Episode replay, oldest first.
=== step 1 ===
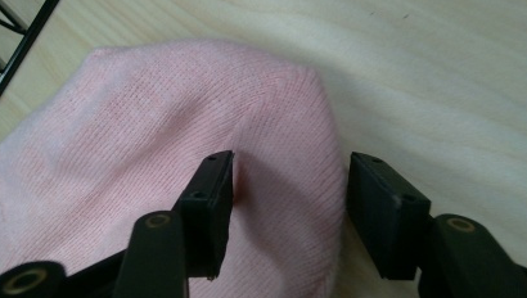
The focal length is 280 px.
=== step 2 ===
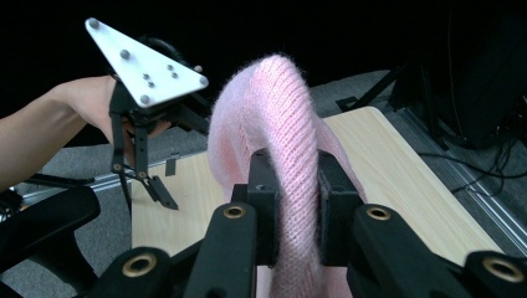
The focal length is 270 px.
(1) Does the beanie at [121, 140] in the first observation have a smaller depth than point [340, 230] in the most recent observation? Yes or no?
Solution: No.
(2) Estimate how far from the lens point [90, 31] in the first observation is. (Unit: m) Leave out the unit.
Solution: 0.173
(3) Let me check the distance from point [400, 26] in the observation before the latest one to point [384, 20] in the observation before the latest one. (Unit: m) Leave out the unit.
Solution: 0.008
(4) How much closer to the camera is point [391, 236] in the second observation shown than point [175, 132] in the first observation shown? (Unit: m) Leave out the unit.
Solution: 0.051
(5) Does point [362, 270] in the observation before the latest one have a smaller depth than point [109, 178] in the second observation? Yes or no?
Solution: Yes.
